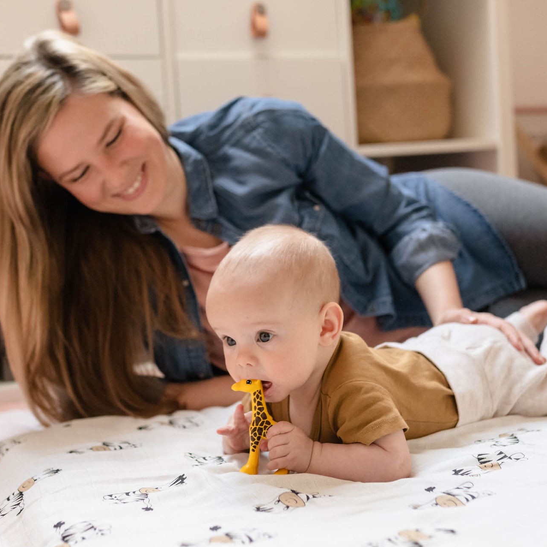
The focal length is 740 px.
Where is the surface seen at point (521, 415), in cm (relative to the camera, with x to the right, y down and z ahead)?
(35, 20, 106)

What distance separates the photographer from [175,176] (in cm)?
136

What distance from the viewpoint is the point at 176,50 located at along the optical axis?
1.92 metres

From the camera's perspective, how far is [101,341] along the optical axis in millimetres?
1312

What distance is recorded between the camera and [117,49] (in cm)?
186

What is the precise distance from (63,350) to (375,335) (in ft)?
1.96

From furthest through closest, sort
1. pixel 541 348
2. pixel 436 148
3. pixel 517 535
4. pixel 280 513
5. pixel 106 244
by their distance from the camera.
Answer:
pixel 436 148, pixel 106 244, pixel 541 348, pixel 280 513, pixel 517 535

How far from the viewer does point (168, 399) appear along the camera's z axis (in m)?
1.33

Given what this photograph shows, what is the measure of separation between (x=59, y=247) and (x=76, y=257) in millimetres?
41

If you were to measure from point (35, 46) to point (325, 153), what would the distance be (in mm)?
564

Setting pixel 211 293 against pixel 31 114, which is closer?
pixel 211 293

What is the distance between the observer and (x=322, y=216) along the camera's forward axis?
4.67ft

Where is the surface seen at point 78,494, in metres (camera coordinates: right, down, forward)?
(-0.22, 0.25, 0.85)

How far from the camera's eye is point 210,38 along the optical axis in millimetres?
1947

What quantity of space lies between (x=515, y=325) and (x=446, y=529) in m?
0.62

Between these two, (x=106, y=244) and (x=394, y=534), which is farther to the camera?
(x=106, y=244)

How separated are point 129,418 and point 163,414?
0.21 ft

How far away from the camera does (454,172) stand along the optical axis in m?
1.64

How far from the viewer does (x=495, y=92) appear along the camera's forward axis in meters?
2.20

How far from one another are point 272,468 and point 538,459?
300 mm

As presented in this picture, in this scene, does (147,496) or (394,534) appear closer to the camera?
(394,534)

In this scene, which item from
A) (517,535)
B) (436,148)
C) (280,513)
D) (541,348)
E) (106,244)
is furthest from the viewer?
(436,148)

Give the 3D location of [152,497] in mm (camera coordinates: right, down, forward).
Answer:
(-133, 247, 813)
